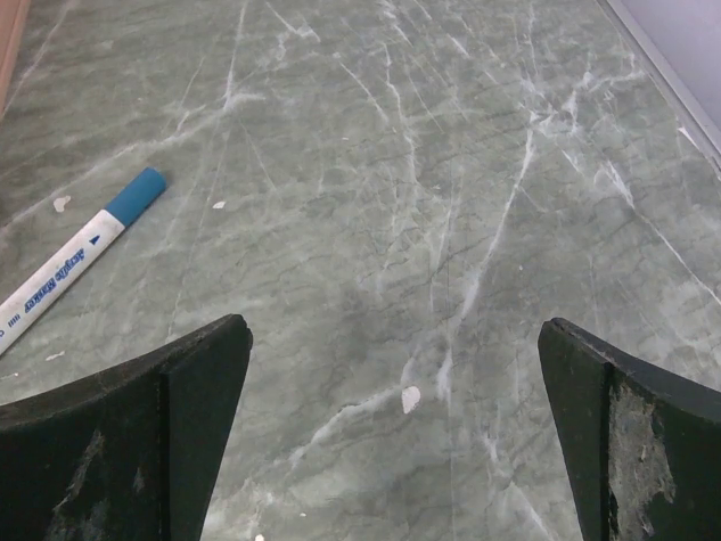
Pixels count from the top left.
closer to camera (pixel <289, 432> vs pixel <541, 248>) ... pixel <289, 432>
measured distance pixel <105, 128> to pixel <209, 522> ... 0.212 m
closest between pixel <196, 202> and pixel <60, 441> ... pixel <60, 441>
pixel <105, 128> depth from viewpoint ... 0.282 m
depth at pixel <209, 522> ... 0.181 m
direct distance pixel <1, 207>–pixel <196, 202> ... 0.092 m
